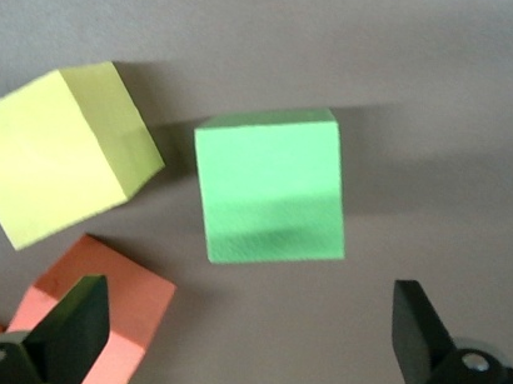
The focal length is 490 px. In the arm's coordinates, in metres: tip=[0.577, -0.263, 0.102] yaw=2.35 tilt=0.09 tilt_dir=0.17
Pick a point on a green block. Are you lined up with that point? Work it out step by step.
Green block: pixel (268, 186)
Going straight down, the gripper lands at: (263, 245)
Error right in the picture ≈ 0.003 m
Error up in the picture ≈ 0.027 m
Picture right, in the arm's axes = (cos(yaw), sin(yaw)) = (cos(2.35), sin(2.35)) = (-0.703, 0.711)
Picture up, in the arm's axes = (-sin(yaw), cos(yaw)) = (-0.711, -0.703)
Move = error right · picture right + error up · picture up = 0.003 · (-0.703, 0.711) + 0.027 · (-0.711, -0.703) = (-0.021, -0.017) m
Goal = tip + move = (0.577, -0.263) + (-0.021, -0.017) = (0.556, -0.280) m
Length of the move = √((-0.021)² + (-0.017)²) = 0.027 m
Lined up (within 0.02 m)? 0.027 ≥ 0.02, so no
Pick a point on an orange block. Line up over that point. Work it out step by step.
Orange block: pixel (139, 299)
Going straight down, the gripper lands at: (263, 245)
Error right in the picture ≈ -0.072 m
Error up in the picture ≈ -0.046 m
Picture right, in the arm's axes = (cos(yaw), sin(yaw)) = (cos(2.35), sin(2.35)) = (-0.703, 0.711)
Picture up, in the arm's axes = (-sin(yaw), cos(yaw)) = (-0.711, -0.703)
Move = error right · picture right + error up · picture up = -0.072 · (-0.703, 0.711) + (-0.046) · (-0.711, -0.703) = (0.083, -0.019) m
Goal = tip + move = (0.577, -0.263) + (0.083, -0.019) = (0.660, -0.282) m
Length of the move = √(0.083² + (-0.019)²) = 0.085 m
Already lined up (within 0.02 m)? 0.085 ≥ 0.02, so no
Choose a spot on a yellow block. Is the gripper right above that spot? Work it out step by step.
Yellow block: pixel (54, 151)
Going straight down, the gripper lands at: (263, 245)
Error right in the picture ≈ -0.091 m
Error up in the picture ≈ 0.043 m
Picture right, in the arm's axes = (cos(yaw), sin(yaw)) = (cos(2.35), sin(2.35)) = (-0.703, 0.711)
Picture up, in the arm's axes = (-sin(yaw), cos(yaw)) = (-0.711, -0.703)
Move = error right · picture right + error up · picture up = -0.091 · (-0.703, 0.711) + 0.043 · (-0.711, -0.703) = (0.033, -0.095) m
Goal = tip + move = (0.577, -0.263) + (0.033, -0.095) = (0.610, -0.358) m
Length of the move = √(0.033² + (-0.095)²) = 0.101 m
Lined up (within 0.02 m)? 0.101 ≥ 0.02, so no
